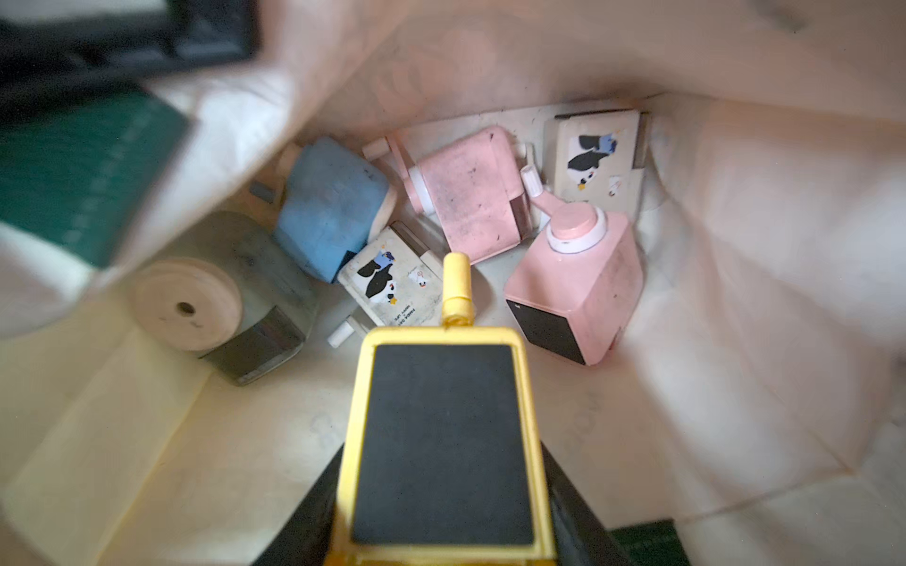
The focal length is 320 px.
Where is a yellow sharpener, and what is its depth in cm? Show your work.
Position in the image: (443, 441)
Endpoints: (350, 409), (534, 409)
Size in the image = 534 − 350 = 184 px
Real size ≈ 4.3 cm
Distance = focal length × real size / size in the image = 320 × 4.3 / 184 = 7.5 cm
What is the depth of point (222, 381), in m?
0.195
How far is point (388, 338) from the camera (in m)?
0.081
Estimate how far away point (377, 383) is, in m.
0.076
